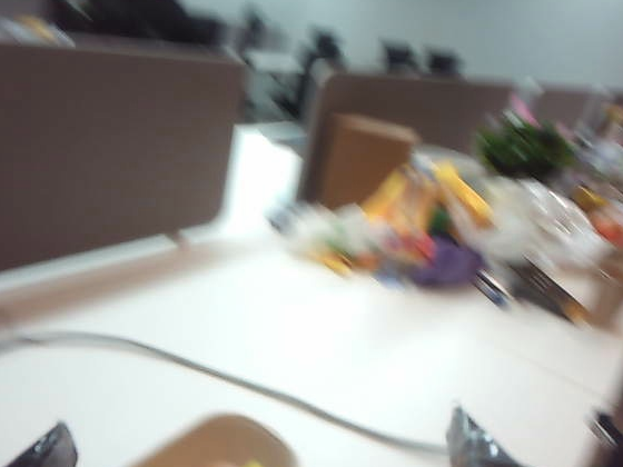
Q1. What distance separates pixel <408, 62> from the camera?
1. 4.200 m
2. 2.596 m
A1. 1.

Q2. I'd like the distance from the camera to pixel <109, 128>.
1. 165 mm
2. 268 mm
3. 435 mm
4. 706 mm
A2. 4.

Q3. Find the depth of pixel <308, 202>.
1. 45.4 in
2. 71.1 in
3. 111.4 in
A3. 1.

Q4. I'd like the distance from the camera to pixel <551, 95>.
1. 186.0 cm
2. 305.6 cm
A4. 1.

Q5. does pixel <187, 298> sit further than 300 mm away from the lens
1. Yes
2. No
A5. 1.

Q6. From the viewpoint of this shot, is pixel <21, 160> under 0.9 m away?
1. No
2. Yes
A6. 2.

